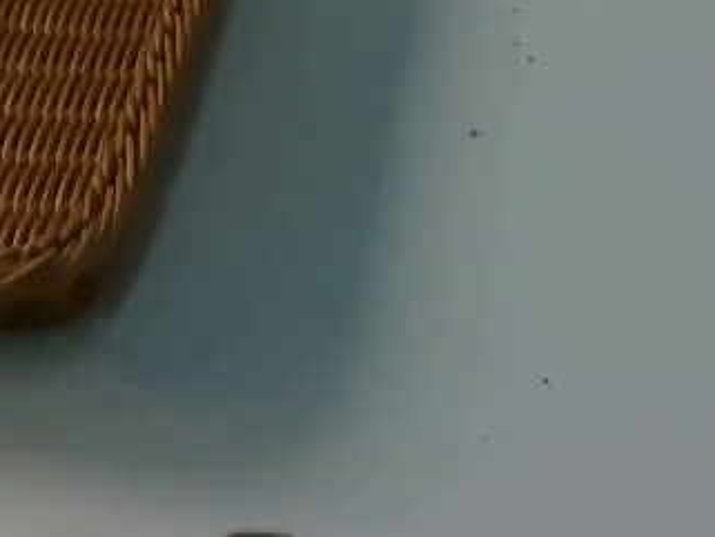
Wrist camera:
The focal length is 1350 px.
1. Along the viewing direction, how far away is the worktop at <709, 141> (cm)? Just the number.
53.1
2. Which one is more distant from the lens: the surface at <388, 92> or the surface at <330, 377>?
surface at <388, 92>
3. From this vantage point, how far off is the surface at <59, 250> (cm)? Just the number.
44.4
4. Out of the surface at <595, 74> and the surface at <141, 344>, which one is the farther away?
surface at <595, 74>
